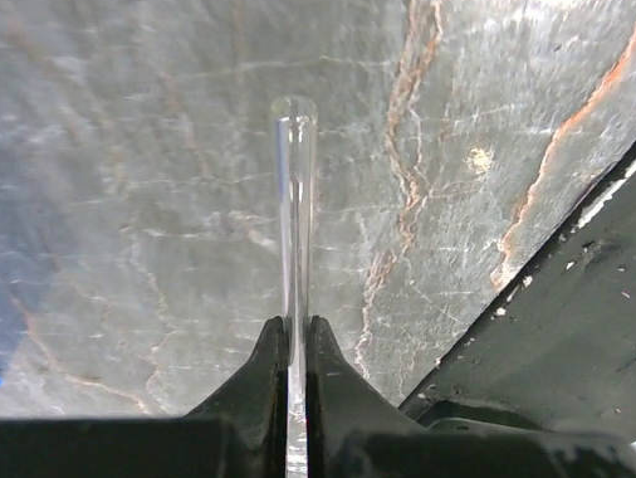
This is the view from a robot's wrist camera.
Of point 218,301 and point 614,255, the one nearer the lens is point 614,255.
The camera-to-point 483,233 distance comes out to fifteen centimetres.
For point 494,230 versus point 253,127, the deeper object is point 494,230.
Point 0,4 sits eleven centimetres from the camera.
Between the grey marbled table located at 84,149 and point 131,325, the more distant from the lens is point 131,325.
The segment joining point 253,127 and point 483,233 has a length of eight centimetres.
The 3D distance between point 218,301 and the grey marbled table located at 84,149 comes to eight centimetres.
